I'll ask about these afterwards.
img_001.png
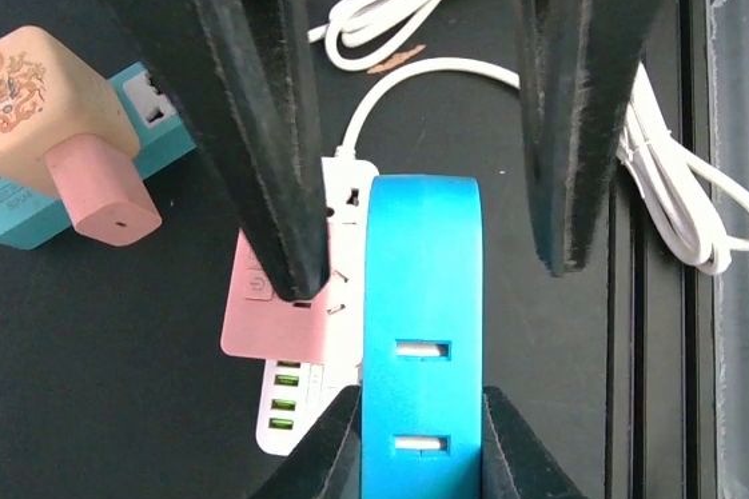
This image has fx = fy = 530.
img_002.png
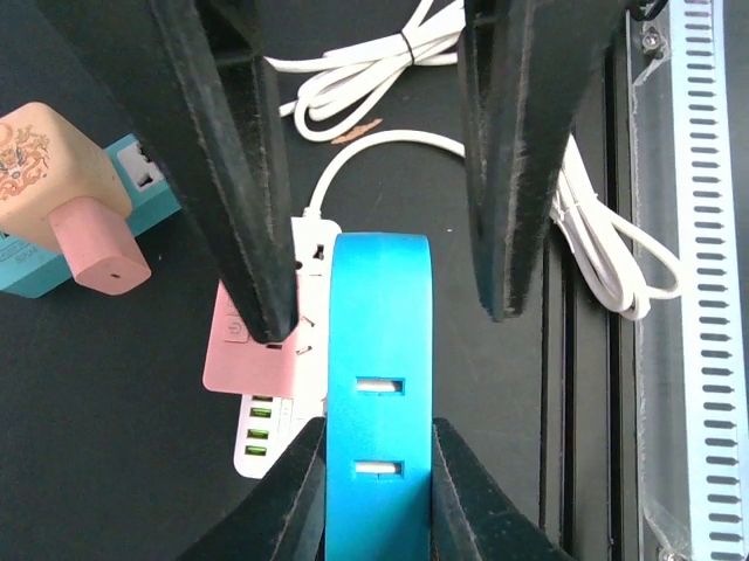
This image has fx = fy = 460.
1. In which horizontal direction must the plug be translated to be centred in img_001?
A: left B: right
B
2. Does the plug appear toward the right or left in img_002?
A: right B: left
B
